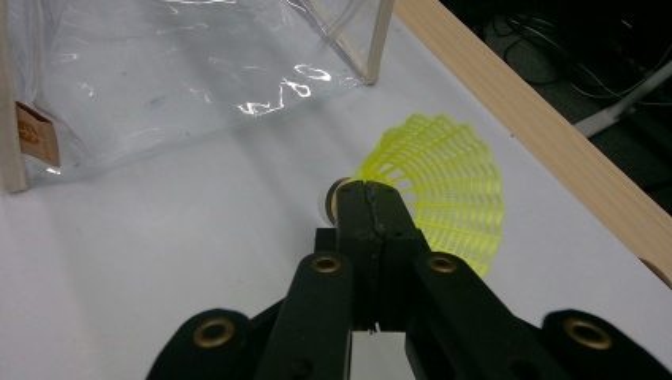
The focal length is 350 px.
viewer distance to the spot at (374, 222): 8.9 cm
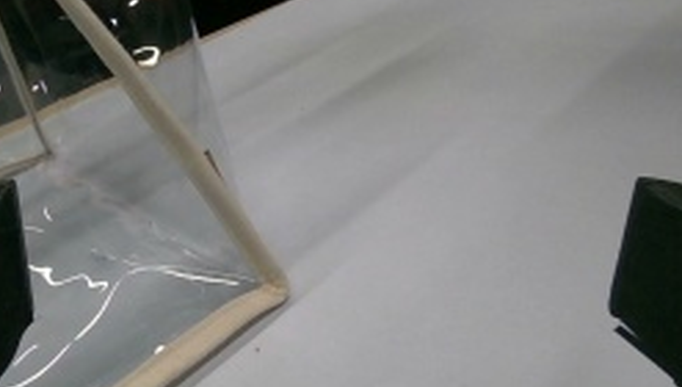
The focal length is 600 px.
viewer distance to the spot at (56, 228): 28.9 cm
